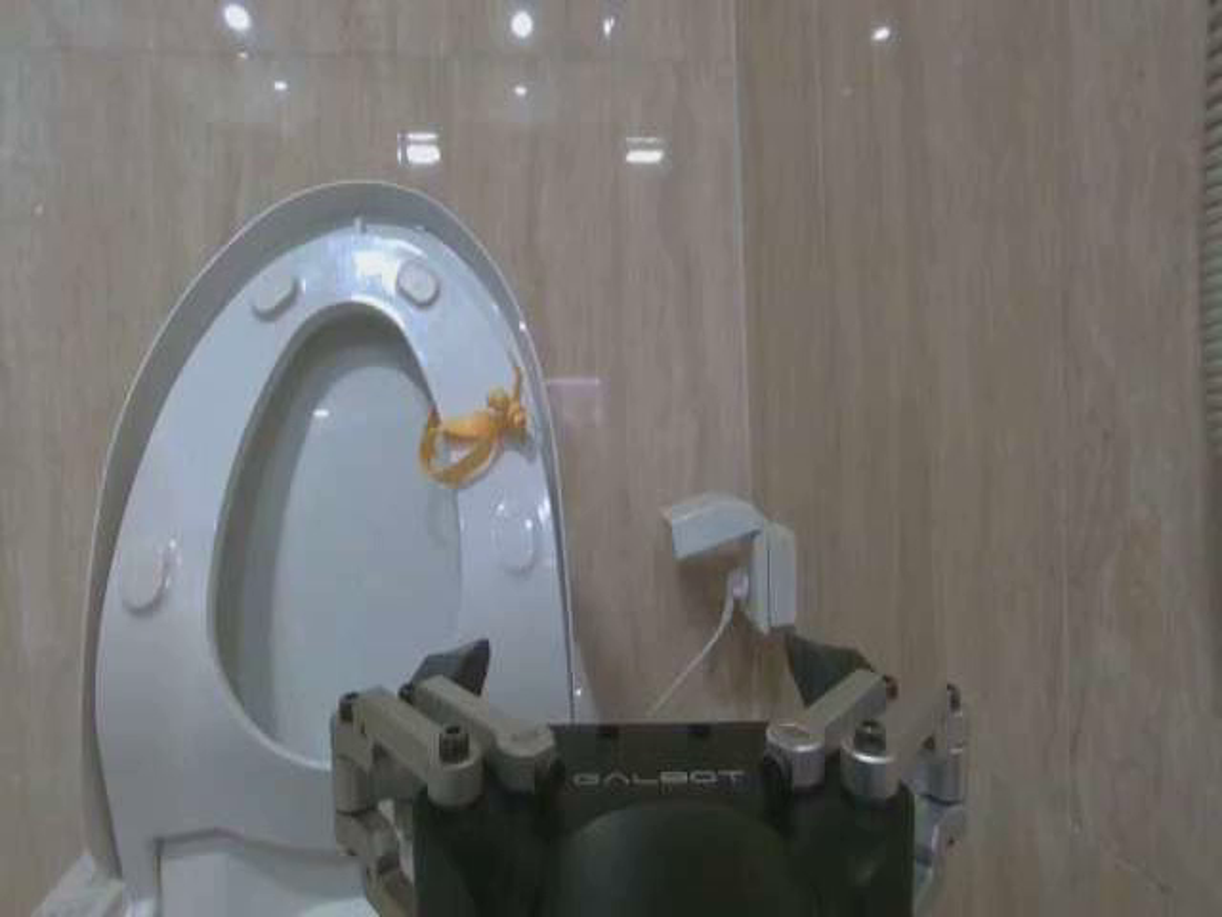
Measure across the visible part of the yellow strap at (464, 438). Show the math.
Actual size ≈ 9.6 cm
Edges: (420, 464), (521, 407)
Apparent size = √((521 - 420)² + (464 - 407)²) = 116 px
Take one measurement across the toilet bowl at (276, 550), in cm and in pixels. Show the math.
Actual size ≈ 38.8 cm
Edges: (92, 556), (561, 541)
Apparent size = √((561 - 92)² + (556 - 541)²) = 469 px
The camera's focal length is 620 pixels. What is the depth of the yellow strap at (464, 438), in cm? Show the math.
Depth = focal length × actual size / apparent size = 620 × 9.6 / 116 = 51.3 cm
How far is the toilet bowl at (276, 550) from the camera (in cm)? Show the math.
Depth = focal length × actual size / apparent size = 620 × 38.8 / 469 = 51.3 cm
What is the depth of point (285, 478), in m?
0.555
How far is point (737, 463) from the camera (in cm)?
87.2
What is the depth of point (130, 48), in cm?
77.2
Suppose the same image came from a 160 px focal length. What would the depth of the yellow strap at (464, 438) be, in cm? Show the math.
Depth = focal length × actual size / apparent size = 160 × 9.6 / 116 = 13.2 cm
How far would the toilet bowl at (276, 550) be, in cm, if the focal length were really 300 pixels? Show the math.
Depth = focal length × actual size / apparent size = 300 × 38.8 / 469 = 24.8 cm
